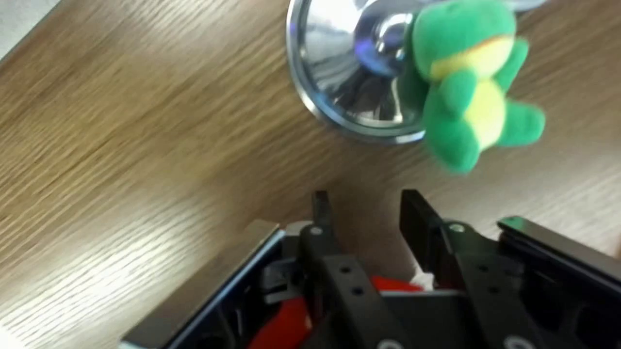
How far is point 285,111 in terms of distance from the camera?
0.531 ft

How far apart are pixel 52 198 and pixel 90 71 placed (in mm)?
73

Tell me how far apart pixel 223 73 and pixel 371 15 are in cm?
6.8

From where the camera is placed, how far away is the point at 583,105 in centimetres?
15.2

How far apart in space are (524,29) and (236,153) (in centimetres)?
13.4

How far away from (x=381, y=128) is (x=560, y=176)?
8.5 centimetres

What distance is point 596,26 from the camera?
0.14 meters

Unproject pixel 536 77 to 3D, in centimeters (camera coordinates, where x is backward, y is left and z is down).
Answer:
(-15.0, -9.4, -4.2)

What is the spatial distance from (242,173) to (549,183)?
0.14 metres

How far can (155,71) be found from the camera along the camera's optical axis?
0.16 metres

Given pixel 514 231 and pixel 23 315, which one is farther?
pixel 23 315

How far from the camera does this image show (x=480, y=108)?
0.382 ft

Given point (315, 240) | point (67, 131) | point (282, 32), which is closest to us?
point (315, 240)

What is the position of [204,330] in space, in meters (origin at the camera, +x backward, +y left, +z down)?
(-0.086, 0.026, 0.037)

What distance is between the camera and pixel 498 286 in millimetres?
85

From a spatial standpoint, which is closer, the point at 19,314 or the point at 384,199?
the point at 384,199

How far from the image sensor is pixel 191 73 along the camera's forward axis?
16.0 cm

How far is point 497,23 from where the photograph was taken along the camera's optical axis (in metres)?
0.11

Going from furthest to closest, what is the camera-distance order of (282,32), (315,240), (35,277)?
1. (35,277)
2. (282,32)
3. (315,240)

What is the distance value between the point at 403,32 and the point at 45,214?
0.657 feet

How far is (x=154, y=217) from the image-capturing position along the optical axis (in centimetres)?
18.5

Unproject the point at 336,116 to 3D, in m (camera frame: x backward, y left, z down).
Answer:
(-0.158, -0.011, -0.026)
